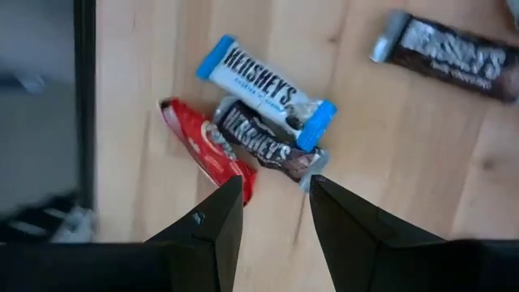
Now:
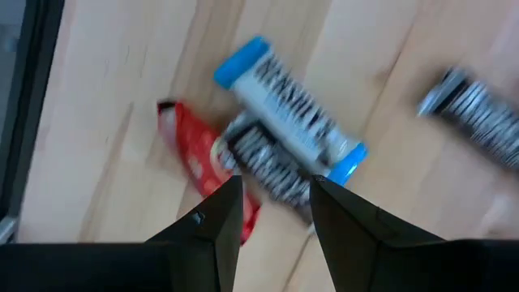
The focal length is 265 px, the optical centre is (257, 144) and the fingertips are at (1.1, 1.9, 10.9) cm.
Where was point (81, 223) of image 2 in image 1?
[132, 212]
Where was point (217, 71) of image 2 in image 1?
[199, 69]
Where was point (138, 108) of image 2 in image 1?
[153, 114]
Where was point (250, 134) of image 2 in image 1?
[232, 112]
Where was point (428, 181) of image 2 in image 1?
[403, 121]
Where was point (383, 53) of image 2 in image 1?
[330, 17]
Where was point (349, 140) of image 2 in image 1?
[313, 100]
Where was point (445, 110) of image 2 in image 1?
[398, 51]
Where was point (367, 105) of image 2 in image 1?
[327, 66]
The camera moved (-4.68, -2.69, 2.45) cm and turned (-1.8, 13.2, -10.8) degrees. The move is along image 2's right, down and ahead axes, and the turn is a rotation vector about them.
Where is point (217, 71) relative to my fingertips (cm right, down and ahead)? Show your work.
Match in image 1: (199, 69)
Lens distortion: small
Corrected for the turn = (199, 69) rotated by (1.8, -13.2, 10.8) degrees = (148, 37)
Shift in x = 148 − 217 = -69 px
Pixels from centre = 148 − 257 = -109 px
Depth = (focal length × move right − pixels from centre × move ahead) ÷ shift = (265 × (-4.68) − (-109) × 2.45) ÷ (-69) = (-1240.2 − (-267.05)) ÷ (-69) = -973.15 ÷ (-69) = 14.1 cm
Right of the camera = (x − centre x) × depth ÷ focal length = (217 − 257) × 14.1 ÷ 265 = -2.1 cm
Down from the camera = (y − centre y) × depth ÷ focal length = (71 − 144) × 14.1 ÷ 265 = -3.9 cm
Offset = (right, down, depth) − fingertips = (-2.1, -3.9, 14.1) − (1.1, 1.9, 10.9) = (-3.2, -5.8, 3.2) cm
Between the fingers? no
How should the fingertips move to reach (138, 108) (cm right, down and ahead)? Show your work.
Match in image 1: (153, 114)
Lens distortion: small
Corrected for the turn = (153, 114) rotated by (1.8, -13.2, 10.8) degrees = (83, 73)
Shift in x = 83 − 138 = -55 px
Pixels from centre = 83 − 257 = -174 px
Depth = (focal length × move right − pixels from centre × move ahead) ÷ shift = (265 × (-4.68) − (-174) × 2.45) ÷ (-55) = (-1240.2 − (-426.3)) ÷ (-55) = -813.9 ÷ (-55) = 14.8 cm
Right of the camera = (x − centre x) × depth ÷ focal length = (138 − 257) × 14.8 ÷ 265 = -6.6 cm
Down from the camera = (y − centre y) × depth ÷ focal length = (108 − 144) × 14.8 ÷ 265 = -2.0 cm
Offset = (right, down, depth) − fingertips = (-6.6, -2.0, 14.8) − (1.1, 1.9, 10.9) = (-7.7, -3.9, 3.9) cm
Between the fingers? no
